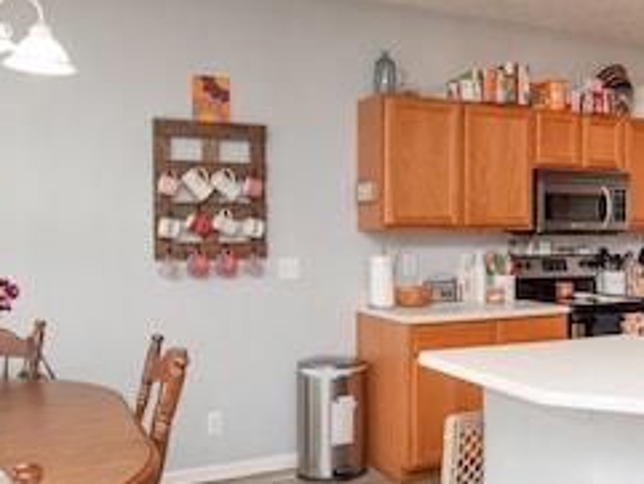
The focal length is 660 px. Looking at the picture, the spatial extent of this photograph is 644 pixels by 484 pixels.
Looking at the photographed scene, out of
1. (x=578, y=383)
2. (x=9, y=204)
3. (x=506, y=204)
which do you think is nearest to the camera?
(x=578, y=383)

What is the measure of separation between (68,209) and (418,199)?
1837mm

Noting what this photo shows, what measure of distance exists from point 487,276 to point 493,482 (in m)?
1.92

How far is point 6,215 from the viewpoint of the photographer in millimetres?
3223

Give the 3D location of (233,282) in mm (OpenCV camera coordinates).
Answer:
(-467, 214, 3646)

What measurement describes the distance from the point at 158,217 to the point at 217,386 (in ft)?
3.13

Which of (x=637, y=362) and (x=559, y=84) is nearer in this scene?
(x=637, y=362)

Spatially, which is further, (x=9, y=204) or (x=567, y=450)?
(x=9, y=204)

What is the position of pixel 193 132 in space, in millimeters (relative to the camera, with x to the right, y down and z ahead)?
(-660, -581, 3498)

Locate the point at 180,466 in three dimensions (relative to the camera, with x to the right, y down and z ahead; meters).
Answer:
(-0.73, 1.17, 3.54)

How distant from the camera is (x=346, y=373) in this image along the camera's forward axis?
3.56m

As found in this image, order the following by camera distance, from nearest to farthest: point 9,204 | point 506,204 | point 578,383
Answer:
point 578,383, point 9,204, point 506,204

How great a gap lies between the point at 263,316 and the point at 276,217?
556 millimetres

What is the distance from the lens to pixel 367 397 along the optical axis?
12.2 ft

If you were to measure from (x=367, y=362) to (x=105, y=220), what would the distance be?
63.1 inches

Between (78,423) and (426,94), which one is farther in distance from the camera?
(426,94)

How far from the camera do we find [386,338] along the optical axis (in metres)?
3.59

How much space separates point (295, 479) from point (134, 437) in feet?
6.42

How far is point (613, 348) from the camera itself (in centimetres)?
235

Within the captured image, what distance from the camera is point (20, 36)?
11.0ft

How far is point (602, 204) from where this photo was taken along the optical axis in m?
4.23

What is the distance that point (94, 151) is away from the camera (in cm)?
337

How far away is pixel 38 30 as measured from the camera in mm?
1927
